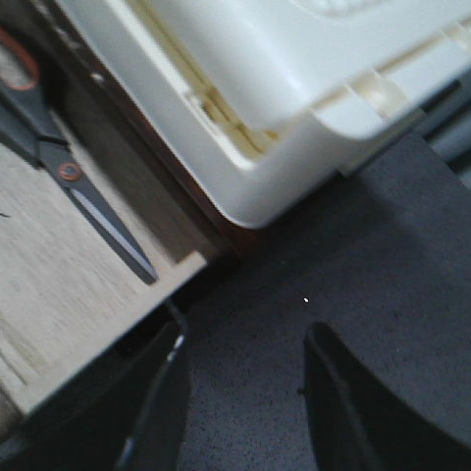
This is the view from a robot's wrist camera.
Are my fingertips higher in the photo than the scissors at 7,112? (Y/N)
N
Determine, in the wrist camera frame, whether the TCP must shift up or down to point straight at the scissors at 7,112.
Up
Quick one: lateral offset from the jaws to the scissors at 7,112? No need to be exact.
13 cm to the left
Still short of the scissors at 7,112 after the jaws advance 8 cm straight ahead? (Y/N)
Y
